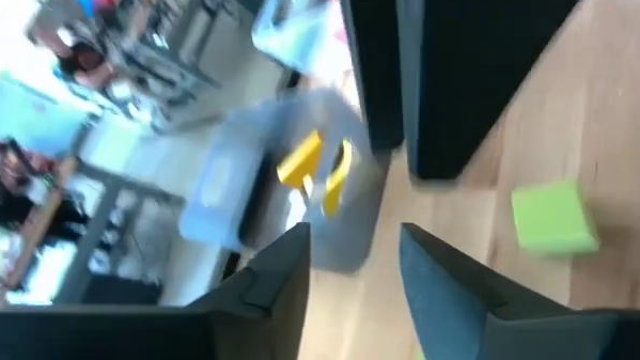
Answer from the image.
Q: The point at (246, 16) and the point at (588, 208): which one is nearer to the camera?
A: The point at (588, 208).
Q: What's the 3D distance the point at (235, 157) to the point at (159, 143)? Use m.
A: 4.10 meters.
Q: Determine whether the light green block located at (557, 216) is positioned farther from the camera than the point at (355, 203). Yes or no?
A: No.
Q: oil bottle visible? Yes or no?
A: No.
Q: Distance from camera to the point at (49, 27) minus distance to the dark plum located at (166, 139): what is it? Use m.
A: I'd need a view that shows the dark plum, and this one doesn't.
